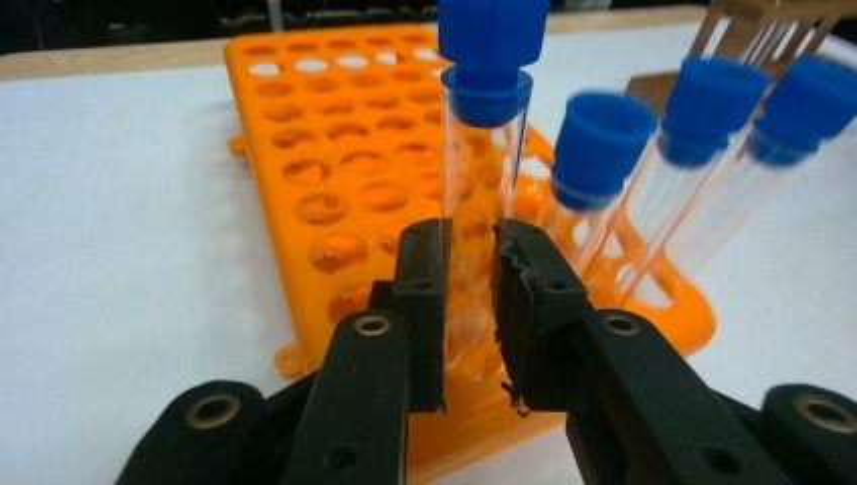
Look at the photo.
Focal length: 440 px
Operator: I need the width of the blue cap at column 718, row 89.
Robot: 15 millimeters
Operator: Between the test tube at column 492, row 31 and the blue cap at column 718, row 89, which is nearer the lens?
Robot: The test tube
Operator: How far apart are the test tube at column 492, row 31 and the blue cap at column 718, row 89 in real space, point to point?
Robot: 54 millimeters
